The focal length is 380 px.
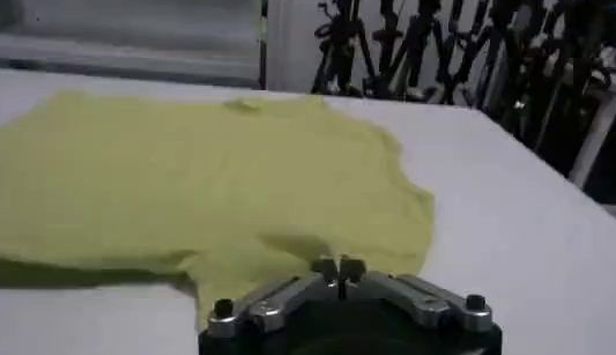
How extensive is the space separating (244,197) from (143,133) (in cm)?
22.3

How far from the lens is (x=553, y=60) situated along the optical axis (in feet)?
4.34

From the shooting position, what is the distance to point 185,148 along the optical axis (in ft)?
1.68

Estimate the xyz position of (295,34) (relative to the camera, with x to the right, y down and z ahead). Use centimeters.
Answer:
(-5.1, -59.4, 160.4)

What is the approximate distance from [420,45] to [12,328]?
1.29 m

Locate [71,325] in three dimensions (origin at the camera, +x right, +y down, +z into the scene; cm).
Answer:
(-15.6, 9.8, 25.7)

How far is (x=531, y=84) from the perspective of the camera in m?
1.30

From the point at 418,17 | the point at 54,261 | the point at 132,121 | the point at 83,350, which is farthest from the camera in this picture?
the point at 418,17

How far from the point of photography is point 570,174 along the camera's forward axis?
1326 millimetres

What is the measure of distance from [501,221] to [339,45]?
888 mm

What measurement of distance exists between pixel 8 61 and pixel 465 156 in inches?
48.99

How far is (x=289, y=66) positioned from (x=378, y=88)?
497mm

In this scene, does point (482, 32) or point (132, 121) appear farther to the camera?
point (482, 32)

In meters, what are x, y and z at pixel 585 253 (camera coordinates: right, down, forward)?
(0.281, 0.077, 0.369)

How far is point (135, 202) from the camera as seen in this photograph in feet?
1.28

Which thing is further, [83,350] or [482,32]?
[482,32]

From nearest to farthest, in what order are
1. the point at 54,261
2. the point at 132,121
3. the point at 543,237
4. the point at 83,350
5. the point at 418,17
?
the point at 83,350
the point at 54,261
the point at 543,237
the point at 132,121
the point at 418,17

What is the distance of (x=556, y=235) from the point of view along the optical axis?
0.40 m

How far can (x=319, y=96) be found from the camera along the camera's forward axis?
760 millimetres

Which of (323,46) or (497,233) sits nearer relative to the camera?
(497,233)

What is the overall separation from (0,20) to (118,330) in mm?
1609

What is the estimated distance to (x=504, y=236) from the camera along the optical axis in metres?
0.39

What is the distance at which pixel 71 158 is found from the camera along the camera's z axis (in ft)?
1.51
